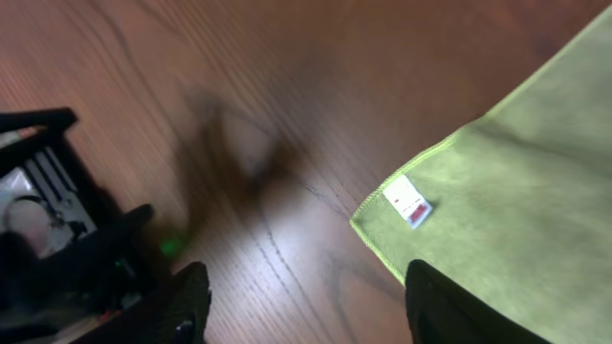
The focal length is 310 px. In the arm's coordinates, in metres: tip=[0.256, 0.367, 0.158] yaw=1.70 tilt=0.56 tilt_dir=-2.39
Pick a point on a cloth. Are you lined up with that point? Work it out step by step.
Cloth: at (513, 180)
Where the gripper would land: (375, 218)
Offset right in the picture ≈ 0.096 m
Offset up in the picture ≈ 0.032 m
Picture right, in the arm's axes = (cos(yaw), sin(yaw)) = (cos(1.70), sin(1.70)) = (-0.129, 0.992)
Picture up, in the arm's axes = (-sin(yaw), cos(yaw)) = (-0.992, -0.129)
Move = offset right · picture right + offset up · picture up = 0.096 · (-0.129, 0.992) + 0.032 · (-0.992, -0.129) = (-0.044, 0.091) m
New position = tip + move = (0.256, 0.367) + (-0.044, 0.091) = (0.212, 0.458) m
Distance to move = √((-0.044)² + 0.091²) = 0.101 m
Lined up (within 0.02 m)? 0.101 ≥ 0.02, so no
